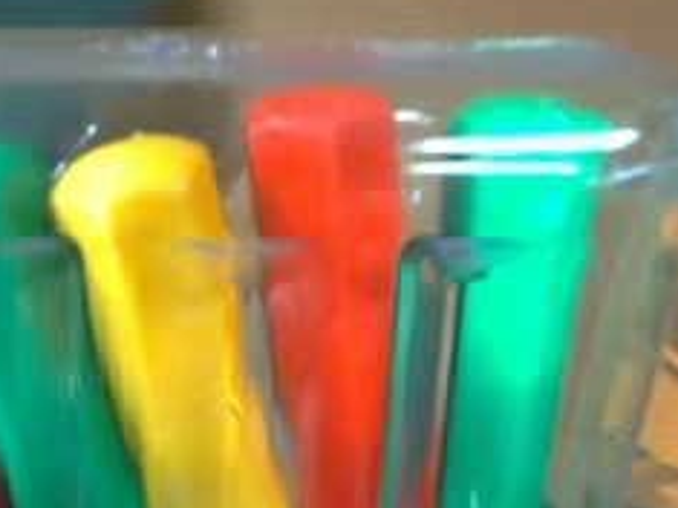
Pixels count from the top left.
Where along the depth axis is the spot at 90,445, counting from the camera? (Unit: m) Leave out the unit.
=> 0.07
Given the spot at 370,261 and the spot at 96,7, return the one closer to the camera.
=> spot at 370,261
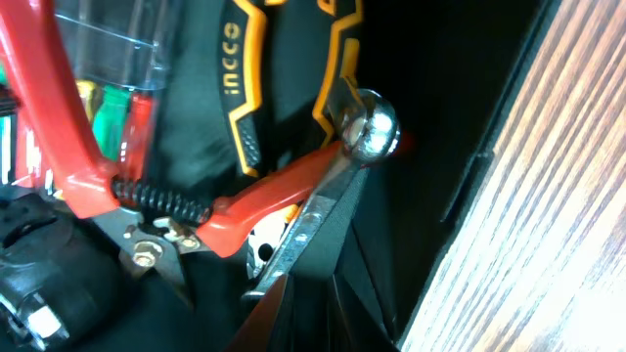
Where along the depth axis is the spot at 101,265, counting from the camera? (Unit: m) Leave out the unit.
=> 0.14
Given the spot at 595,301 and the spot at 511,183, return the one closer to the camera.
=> spot at 511,183
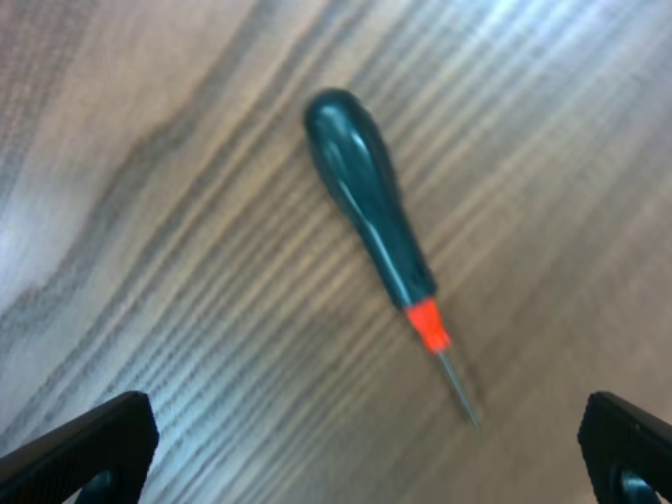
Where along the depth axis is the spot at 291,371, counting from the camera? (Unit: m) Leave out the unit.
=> 0.19
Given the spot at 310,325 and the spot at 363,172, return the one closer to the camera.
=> spot at 363,172
